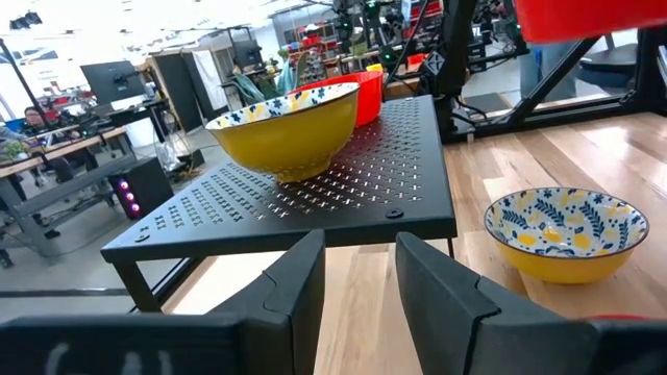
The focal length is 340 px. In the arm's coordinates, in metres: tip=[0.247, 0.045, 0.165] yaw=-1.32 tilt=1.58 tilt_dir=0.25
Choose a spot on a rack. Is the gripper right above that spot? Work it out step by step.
Rack: at (303, 193)
Spot straight below the gripper: below the image
Error right in the image ≈ -0.038 m
Error up in the image ≈ 0.126 m
Image right, in the arm's axes = (cos(yaw), sin(yaw)) = (cos(-1.32), sin(-1.32)) = (0.248, -0.969)
Image up, in the arm's axes = (-sin(yaw), cos(yaw)) = (0.969, 0.248)
Move = error right · image right + error up · image up = -0.038 · (0.248, -0.969) + 0.126 · (0.969, 0.248) = (0.113, 0.068) m
Goal = tip + move = (0.247, 0.045) + (0.113, 0.068) = (0.360, 0.113) m
Distance to move = √(0.113² + 0.068²) = 0.132 m
Lined up (within 0.02 m)? 0.132 ≥ 0.02, so no
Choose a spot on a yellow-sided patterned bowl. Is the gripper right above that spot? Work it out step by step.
Yellow-sided patterned bowl: at (287, 125)
Spot straight below the gripper: below the image
Error right in the image ≈ -0.036 m
Error up in the image ≈ 0.126 m
Image right, in the arm's axes = (cos(yaw), sin(yaw)) = (cos(-1.32), sin(-1.32)) = (0.248, -0.969)
Image up, in the arm's axes = (-sin(yaw), cos(yaw)) = (0.969, 0.248)
Move = error right · image right + error up · image up = -0.036 · (0.248, -0.969) + 0.126 · (0.969, 0.248) = (0.113, 0.066) m
Goal = tip + move = (0.247, 0.045) + (0.113, 0.066) = (0.360, 0.111) m
Distance to move = √(0.113² + 0.066²) = 0.131 m
Lined up (within 0.02 m)? 0.131 ≥ 0.02, so no
